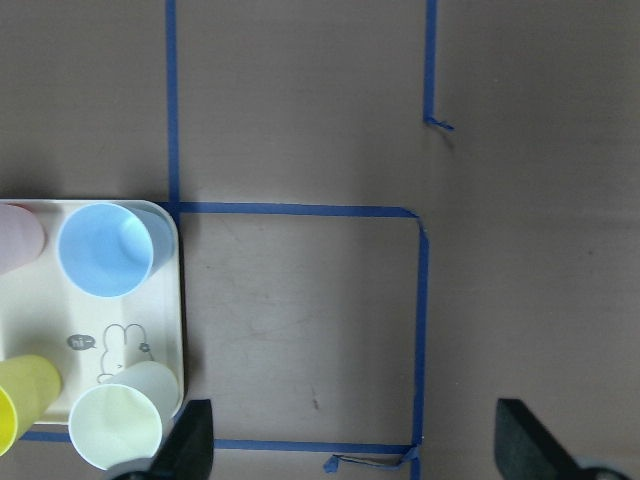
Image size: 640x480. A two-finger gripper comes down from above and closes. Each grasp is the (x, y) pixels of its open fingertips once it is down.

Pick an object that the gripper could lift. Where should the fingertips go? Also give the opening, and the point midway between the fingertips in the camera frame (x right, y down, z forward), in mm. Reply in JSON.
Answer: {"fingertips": [[106, 196], [136, 297]], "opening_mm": 90, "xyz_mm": [-172, 5, 397]}

